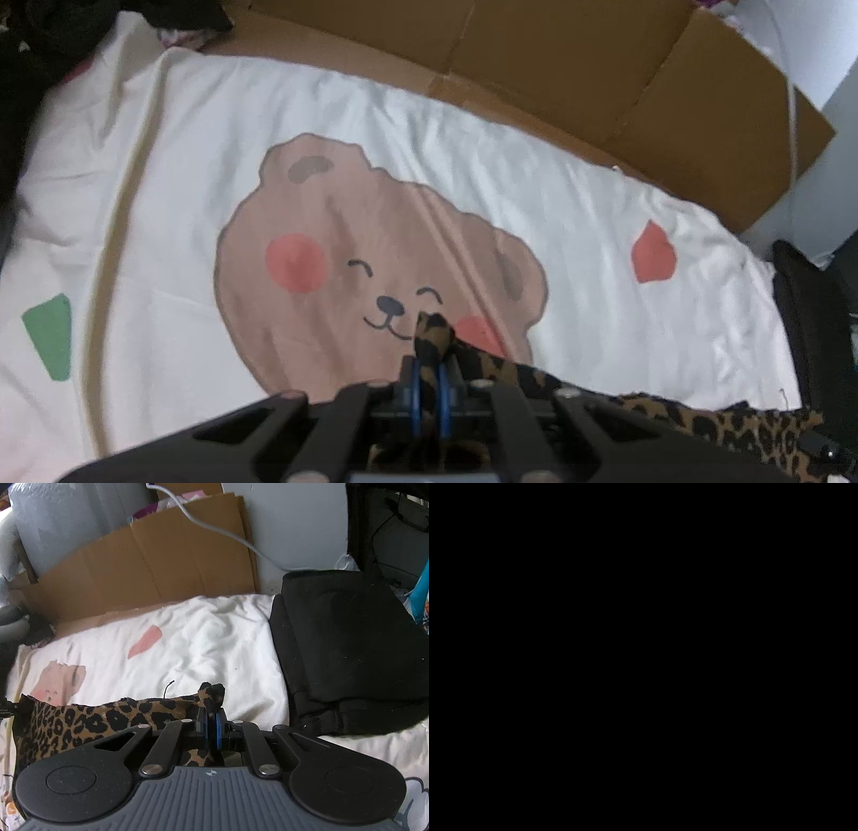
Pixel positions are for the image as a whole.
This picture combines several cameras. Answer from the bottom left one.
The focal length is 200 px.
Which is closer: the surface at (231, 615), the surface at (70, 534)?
surface at (231, 615)
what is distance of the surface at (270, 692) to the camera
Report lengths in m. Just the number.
0.21
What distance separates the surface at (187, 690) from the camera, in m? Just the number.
0.25
